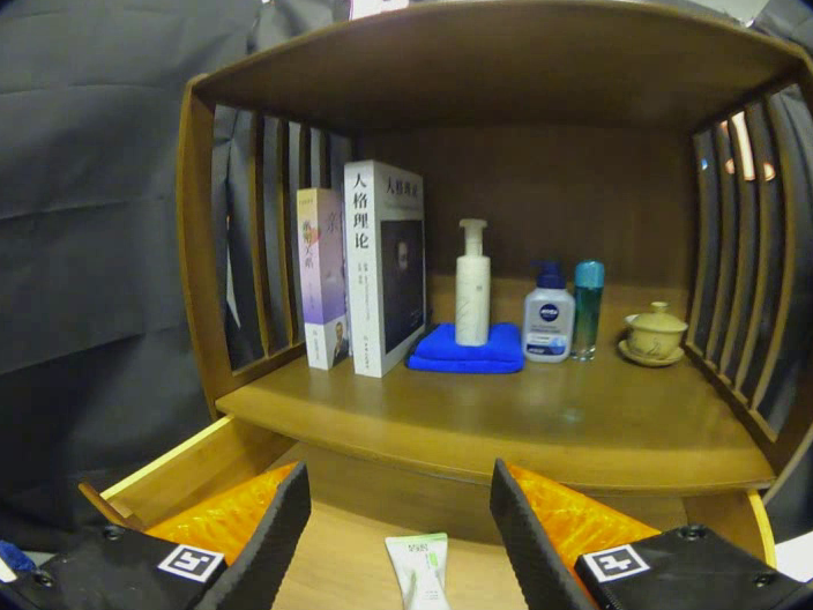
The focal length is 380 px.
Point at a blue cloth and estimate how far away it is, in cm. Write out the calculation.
Location: (439, 354)
Edge pixels: (415, 348), (521, 348)
Span in pixels = 521 - 415 = 106 px
Actual span ≈ 12.7 cm
Distance from the camera = focal length * actual span / span in pixels = 380 * 12.7 / 106 = 45.5 cm
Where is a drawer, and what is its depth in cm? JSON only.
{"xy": [378, 498], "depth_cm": 35.0}
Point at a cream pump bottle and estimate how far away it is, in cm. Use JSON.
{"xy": [475, 267], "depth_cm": 46.2}
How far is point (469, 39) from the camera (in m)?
0.23
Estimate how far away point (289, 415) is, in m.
0.34
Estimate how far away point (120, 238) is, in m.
0.69
